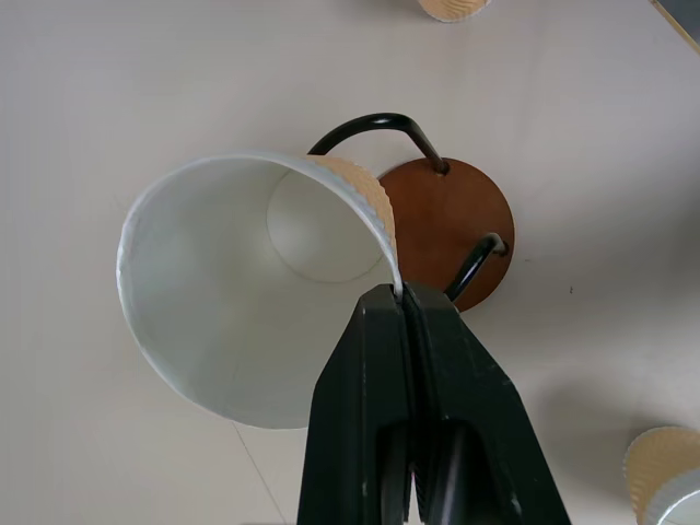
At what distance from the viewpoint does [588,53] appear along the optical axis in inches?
10.15

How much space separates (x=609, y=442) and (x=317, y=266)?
0.225 m

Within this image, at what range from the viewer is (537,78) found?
26.8 centimetres

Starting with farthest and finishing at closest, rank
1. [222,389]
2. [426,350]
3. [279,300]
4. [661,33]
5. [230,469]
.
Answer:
[230,469], [661,33], [279,300], [222,389], [426,350]

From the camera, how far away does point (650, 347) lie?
0.257 m

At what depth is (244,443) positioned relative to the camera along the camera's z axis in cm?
35.7

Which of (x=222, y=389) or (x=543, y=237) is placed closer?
(x=222, y=389)

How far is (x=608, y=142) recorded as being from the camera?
0.258 m

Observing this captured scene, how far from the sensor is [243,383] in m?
0.116

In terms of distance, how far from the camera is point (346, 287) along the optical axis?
17.9 cm

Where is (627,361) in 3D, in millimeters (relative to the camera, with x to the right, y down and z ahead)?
(171, 60, 262)

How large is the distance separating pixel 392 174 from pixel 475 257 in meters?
0.120

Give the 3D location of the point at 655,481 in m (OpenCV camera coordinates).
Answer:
(0.144, 0.103, 0.199)

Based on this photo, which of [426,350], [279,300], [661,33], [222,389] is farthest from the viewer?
[661,33]

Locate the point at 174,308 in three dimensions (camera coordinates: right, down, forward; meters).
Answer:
(-0.046, 0.012, 0.113)

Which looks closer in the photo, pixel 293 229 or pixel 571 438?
pixel 293 229

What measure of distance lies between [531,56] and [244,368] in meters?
0.262

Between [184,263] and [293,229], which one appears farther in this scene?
[293,229]

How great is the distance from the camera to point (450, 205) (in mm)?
280

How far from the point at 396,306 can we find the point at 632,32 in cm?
27.4

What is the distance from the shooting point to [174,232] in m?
0.102

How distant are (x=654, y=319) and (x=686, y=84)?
13.9cm

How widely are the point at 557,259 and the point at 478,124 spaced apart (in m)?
0.102
